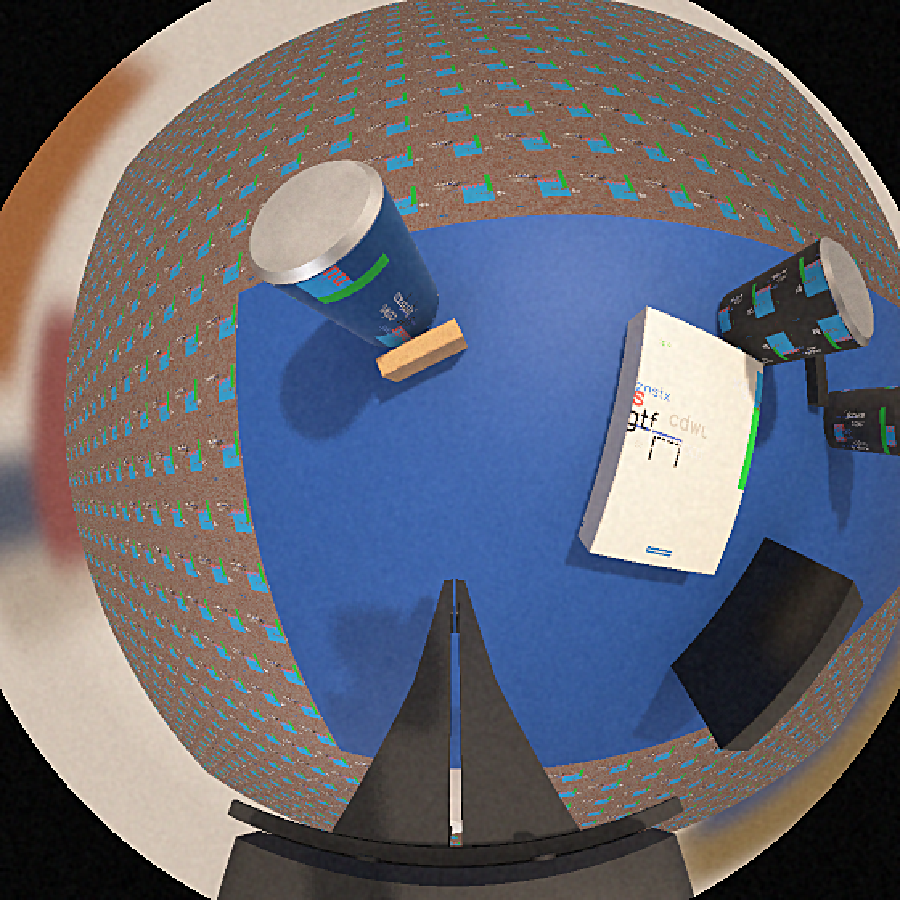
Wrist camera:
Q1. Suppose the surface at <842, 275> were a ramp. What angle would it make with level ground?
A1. 1°.

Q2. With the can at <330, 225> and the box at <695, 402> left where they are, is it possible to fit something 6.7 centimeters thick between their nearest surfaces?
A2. Yes.

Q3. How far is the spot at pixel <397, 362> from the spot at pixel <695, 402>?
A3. 18.7 centimeters.

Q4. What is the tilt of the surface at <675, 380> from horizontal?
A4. 0°.

